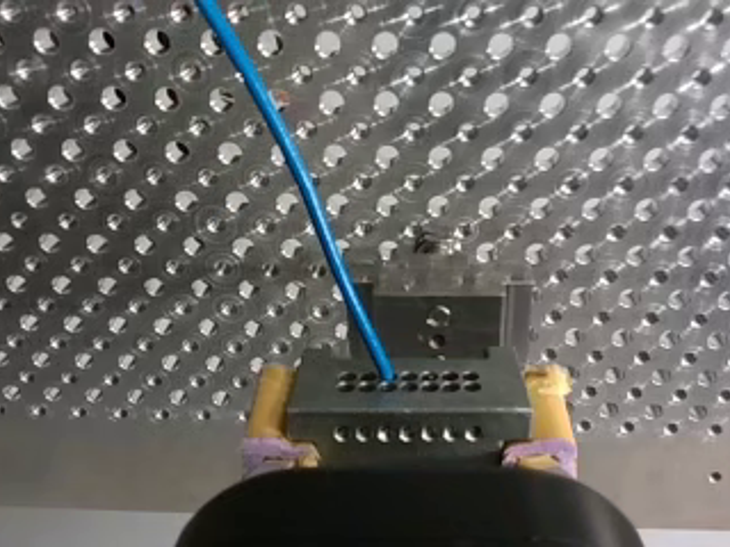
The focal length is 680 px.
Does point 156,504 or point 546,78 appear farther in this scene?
point 156,504

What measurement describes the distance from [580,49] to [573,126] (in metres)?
0.03

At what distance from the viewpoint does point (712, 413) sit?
0.33 m

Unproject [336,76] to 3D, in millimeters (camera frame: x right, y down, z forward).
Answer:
(-10, -73, 258)

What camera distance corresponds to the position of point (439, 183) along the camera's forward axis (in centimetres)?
27.7

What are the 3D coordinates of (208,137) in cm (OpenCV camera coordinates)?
(-6.0, -5.2, 27.2)

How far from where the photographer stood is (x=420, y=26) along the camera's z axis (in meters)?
0.25

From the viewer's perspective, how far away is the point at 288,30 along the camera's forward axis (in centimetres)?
25.1

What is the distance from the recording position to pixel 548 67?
254mm

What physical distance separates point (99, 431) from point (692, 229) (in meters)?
0.28

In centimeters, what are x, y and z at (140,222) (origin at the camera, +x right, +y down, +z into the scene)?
(-9.3, -2.1, 29.2)

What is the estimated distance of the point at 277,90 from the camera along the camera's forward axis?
0.26m

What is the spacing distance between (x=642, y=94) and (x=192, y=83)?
0.553ft

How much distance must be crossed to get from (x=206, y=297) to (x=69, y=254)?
5.9 cm

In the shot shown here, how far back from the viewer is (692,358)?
0.31 m

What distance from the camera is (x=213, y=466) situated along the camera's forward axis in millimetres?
330

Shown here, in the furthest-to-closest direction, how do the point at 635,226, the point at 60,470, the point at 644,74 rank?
the point at 60,470
the point at 635,226
the point at 644,74

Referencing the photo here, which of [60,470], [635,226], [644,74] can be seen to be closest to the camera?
[644,74]

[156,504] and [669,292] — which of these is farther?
[156,504]

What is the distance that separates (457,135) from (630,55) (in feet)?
0.23

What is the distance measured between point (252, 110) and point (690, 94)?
0.543 feet

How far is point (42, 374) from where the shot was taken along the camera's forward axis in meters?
0.32
